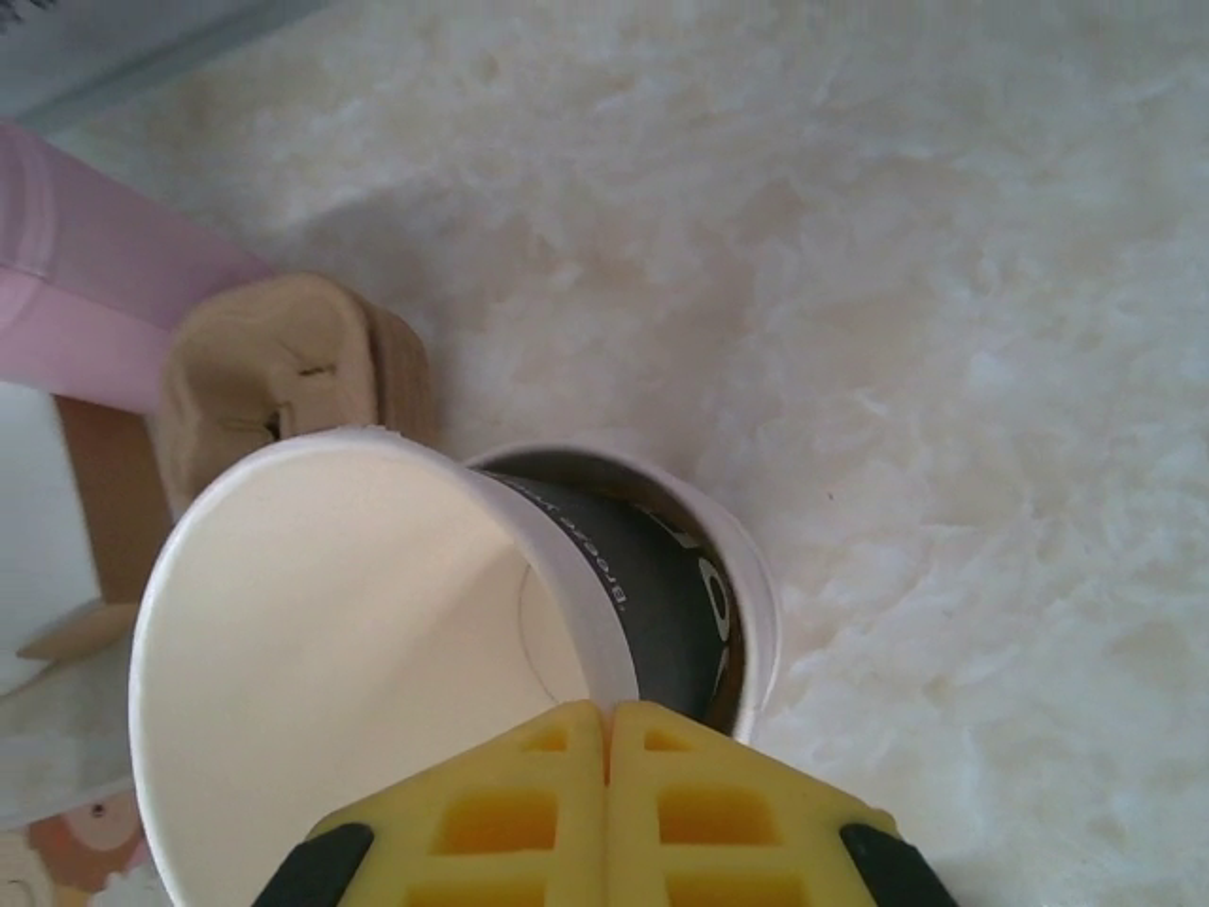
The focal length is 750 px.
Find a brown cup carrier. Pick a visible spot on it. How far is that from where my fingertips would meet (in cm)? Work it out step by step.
Where the fingertips would meet: at (609, 742), depth ≈ 9.3 cm
Brown cup carrier: at (284, 358), depth ≈ 34.0 cm
Forward = object depth − fingertip depth = 34.0 − 9.3 = 24.7 cm
Right of the fingertips ≈ -14.8 cm
Down from the fingertips ≈ -8.3 cm
Distance = √(forward² + right² + down²) = √(24.7² + (-14.8)² + (-8.3)²) = 30.0 cm
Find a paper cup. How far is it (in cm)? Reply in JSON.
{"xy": [367, 603], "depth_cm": 15.4}
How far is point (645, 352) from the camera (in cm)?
35.9
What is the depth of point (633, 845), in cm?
6.1
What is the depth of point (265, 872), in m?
0.125
